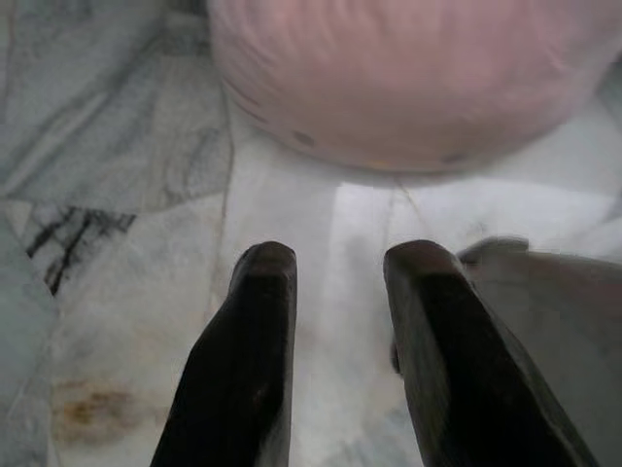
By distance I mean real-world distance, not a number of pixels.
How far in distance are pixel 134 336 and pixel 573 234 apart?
702 millimetres

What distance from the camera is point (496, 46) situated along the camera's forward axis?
311mm

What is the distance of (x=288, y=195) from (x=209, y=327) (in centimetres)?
56.7

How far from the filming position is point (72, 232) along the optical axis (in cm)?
67.2

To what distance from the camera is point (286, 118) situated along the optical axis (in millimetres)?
431

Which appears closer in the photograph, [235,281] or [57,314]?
[235,281]

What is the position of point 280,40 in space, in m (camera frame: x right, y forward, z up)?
(-0.029, 0.337, 0.163)

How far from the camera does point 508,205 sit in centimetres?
58.8

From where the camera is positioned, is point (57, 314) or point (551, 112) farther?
point (57, 314)

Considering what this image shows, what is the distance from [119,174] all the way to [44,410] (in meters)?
0.42

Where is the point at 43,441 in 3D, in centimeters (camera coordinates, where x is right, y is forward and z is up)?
(-46.1, 67.4, -35.7)

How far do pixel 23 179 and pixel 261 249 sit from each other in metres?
0.78

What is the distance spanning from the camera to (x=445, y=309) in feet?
0.22

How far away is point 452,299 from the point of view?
68 millimetres

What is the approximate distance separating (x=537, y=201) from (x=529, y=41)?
13.38 inches

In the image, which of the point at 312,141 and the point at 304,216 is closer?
the point at 312,141

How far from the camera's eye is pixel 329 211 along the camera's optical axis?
620 mm

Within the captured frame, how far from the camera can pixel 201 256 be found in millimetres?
644

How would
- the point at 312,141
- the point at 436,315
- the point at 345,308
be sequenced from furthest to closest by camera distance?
the point at 345,308 > the point at 312,141 > the point at 436,315

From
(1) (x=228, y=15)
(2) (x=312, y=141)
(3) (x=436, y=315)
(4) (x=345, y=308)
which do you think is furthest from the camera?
(4) (x=345, y=308)

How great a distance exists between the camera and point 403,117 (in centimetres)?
37.1

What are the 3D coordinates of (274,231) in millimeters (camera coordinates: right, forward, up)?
(-63, 630, 1)

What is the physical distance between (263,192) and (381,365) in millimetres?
324
